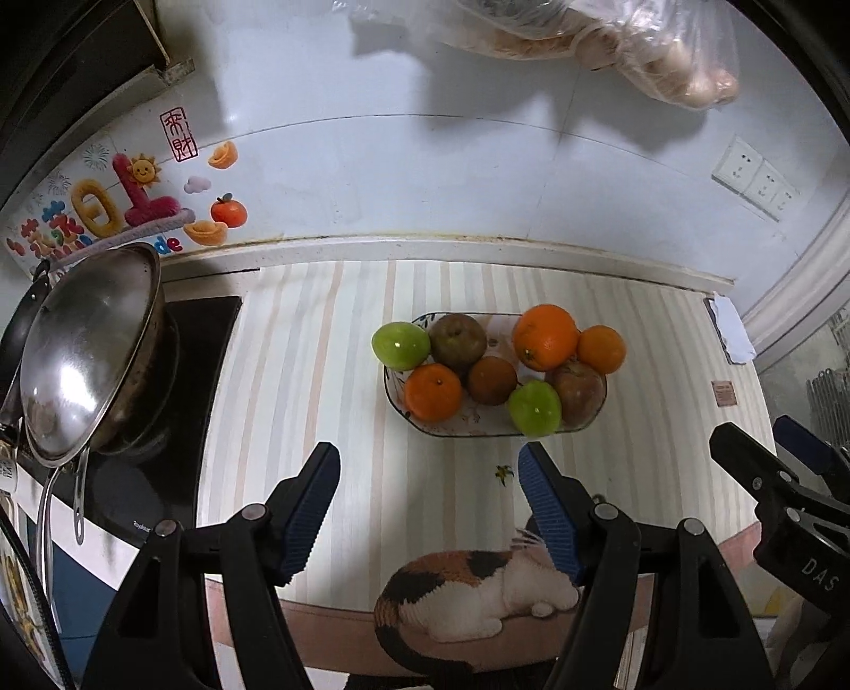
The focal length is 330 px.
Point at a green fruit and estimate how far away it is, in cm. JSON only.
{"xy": [399, 343], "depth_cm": 33.7}
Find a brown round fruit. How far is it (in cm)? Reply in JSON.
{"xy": [491, 381], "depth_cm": 34.0}
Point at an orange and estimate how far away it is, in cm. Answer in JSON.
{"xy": [544, 331], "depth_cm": 34.5}
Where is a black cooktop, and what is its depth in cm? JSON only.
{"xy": [169, 473], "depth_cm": 31.0}
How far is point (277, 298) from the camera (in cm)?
44.4
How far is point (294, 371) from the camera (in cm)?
39.3
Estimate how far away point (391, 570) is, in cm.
29.2
